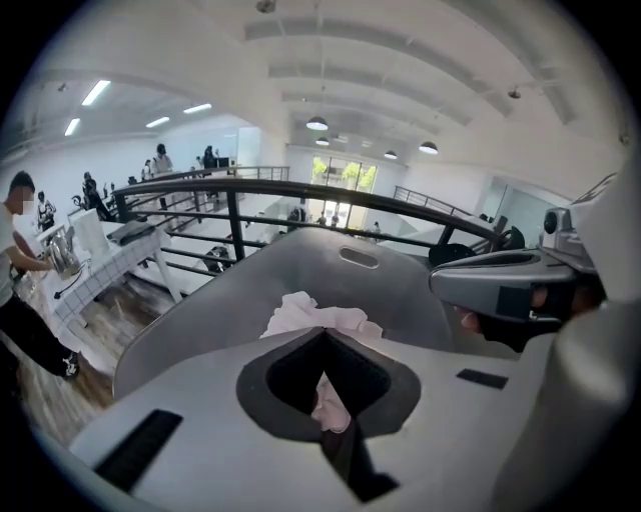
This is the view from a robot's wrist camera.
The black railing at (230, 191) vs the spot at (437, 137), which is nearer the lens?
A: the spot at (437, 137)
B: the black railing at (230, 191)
B: the black railing at (230, 191)
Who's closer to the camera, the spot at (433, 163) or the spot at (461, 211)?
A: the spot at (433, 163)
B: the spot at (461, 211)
B: the spot at (461, 211)
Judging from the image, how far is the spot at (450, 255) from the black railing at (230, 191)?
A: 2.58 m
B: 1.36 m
B: 1.36 m
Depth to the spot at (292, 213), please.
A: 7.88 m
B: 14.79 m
A: 7.88 m
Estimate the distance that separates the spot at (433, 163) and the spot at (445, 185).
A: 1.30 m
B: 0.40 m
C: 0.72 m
A: 1.30 m
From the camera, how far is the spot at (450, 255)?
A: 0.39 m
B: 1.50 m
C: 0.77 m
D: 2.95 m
C: 0.77 m
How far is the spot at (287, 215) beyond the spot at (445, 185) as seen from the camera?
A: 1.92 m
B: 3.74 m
B: 3.74 m
